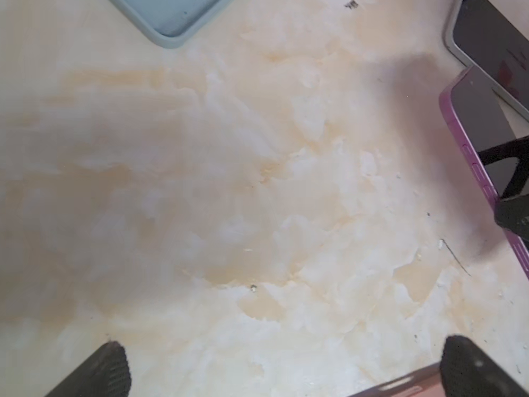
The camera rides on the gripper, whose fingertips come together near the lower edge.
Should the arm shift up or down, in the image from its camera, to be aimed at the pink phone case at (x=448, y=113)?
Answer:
up
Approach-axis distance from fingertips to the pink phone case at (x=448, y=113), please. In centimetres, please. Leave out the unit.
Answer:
13.4
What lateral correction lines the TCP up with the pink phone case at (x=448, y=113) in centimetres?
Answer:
9.8 to the right
